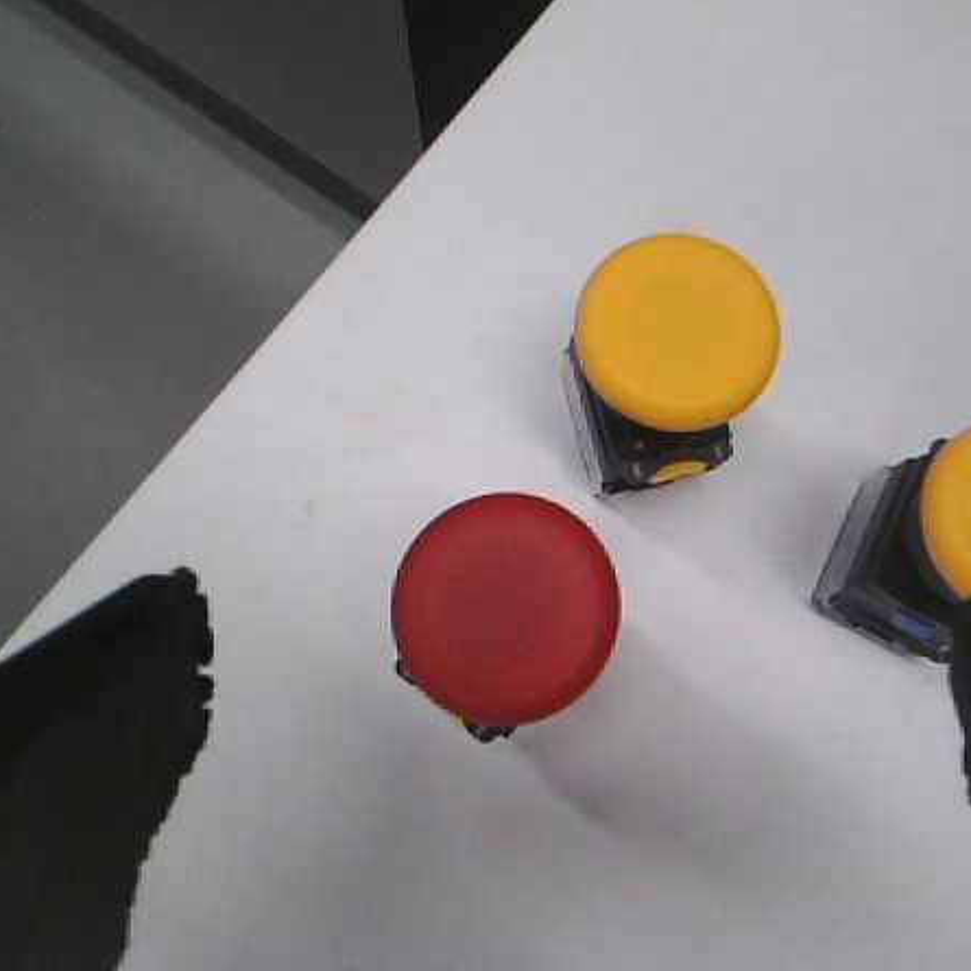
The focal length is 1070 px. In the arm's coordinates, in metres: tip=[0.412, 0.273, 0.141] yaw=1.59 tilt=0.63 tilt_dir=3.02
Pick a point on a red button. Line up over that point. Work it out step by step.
Red button: pixel (507, 598)
Spot straight below the gripper: (537, 701)
Gap right in the image ≈ -0.006 m
Gap up in the image ≈ 0.016 m
Image right, in the arm's axes = (cos(yaw), sin(yaw)) = (cos(1.59), sin(1.59)) = (-0.019, 1.000)
Image up, in the arm's axes = (-sin(yaw), cos(yaw)) = (-1.000, -0.019)
Move = gap right × image right + gap up × image up = -0.006 × (-0.019, 1.000) + 0.016 × (-1.000, -0.019) = (-0.016, -0.006) m
New position = tip + move = (0.412, 0.273) + (-0.016, -0.006) = (0.396, 0.267) m
Distance to move = √((-0.016)² + (-0.006)²) = 0.017 m
Lined up before the move (within 0.02 m)? 0.017 < 0.02, so yes
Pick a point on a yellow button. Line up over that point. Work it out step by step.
Yellow button: pixel (677, 337)
Spot straight below the gripper: (537, 701)
Gap right in the image ≈ 0.022 m
Gap up in the image ≈ 0.064 m
Image right, in the arm's axes = (cos(yaw), sin(yaw)) = (cos(1.59), sin(1.59)) = (-0.019, 1.000)
Image up, in the arm's axes = (-sin(yaw), cos(yaw)) = (-1.000, -0.019)
Move = gap right × image right + gap up × image up = 0.022 × (-0.019, 1.000) + 0.064 × (-1.000, -0.019) = (-0.064, 0.021) m
New position = tip + move = (0.412, 0.273) + (-0.064, 0.021) = (0.348, 0.294) m
Distance to move = √((-0.064)² + 0.021²) = 0.067 m
Lined up before the move (within 0.02 m)? 0.067 ≥ 0.02, so no
